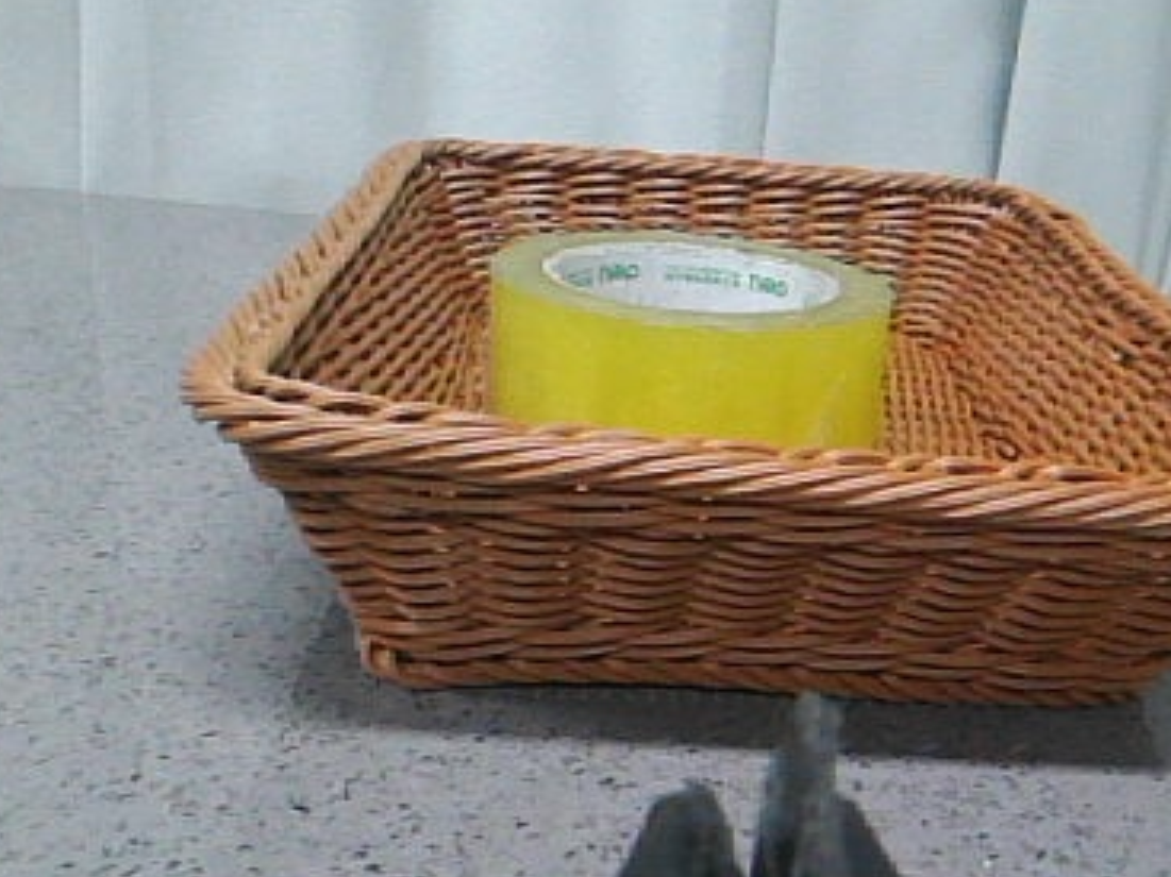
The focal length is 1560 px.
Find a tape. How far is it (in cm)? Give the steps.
Location: (623, 330)
Endpoints: (494, 318), (885, 353)
Size in the image = √((885 − 494)² + (353 − 318)²) = 393 px
Physical size ≈ 10.2 cm
Depth = focal length × physical size ÷ size in the image = 1560 × 10.2 ÷ 393 = 40.5 cm
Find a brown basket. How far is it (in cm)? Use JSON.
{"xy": [1092, 479], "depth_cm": 29.8}
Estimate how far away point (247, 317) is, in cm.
33.5
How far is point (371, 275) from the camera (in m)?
0.430
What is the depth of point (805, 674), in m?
0.332
